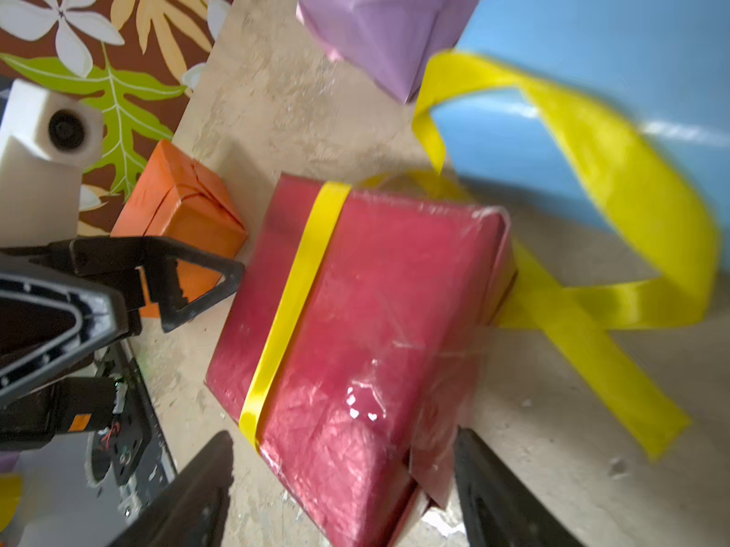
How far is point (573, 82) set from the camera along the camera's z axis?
0.353 ft

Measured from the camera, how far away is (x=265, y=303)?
164mm

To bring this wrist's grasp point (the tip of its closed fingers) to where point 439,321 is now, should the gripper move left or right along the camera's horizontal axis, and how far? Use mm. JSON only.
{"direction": "right", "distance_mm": 33}

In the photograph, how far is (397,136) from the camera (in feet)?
0.807

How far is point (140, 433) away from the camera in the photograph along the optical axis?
13.26 inches

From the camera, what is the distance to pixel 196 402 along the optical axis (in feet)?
1.013

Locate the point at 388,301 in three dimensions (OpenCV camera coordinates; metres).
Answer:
(0.009, 0.010, 0.125)

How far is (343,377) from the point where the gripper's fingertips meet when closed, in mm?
34

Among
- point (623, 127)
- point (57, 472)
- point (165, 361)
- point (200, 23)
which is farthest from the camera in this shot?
point (200, 23)

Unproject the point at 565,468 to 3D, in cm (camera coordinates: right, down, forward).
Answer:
(9.0, 8.2, 14.7)

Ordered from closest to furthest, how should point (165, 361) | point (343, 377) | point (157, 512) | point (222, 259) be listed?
point (157, 512), point (343, 377), point (222, 259), point (165, 361)

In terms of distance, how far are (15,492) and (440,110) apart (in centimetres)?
89.0

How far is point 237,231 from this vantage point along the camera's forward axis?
1.015 ft

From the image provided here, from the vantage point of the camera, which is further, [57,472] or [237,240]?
[57,472]

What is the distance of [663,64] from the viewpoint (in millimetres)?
96

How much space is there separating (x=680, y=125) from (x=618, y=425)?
0.373 ft

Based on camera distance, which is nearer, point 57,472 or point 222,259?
point 222,259

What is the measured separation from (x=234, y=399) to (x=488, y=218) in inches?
5.83

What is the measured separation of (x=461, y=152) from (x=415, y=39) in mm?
116

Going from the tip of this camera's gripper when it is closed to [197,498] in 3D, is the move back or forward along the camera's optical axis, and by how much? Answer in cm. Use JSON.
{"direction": "back", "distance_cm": 2.6}

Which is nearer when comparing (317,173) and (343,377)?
(343,377)

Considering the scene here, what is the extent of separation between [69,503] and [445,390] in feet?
1.959

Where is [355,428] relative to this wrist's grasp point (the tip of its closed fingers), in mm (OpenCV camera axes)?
(3, 6, 24)

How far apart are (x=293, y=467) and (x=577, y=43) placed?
0.602 feet

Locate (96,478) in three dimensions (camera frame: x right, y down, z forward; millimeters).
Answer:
(-348, 249, 372)

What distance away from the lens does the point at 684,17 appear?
0.096m

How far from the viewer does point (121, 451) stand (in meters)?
0.348
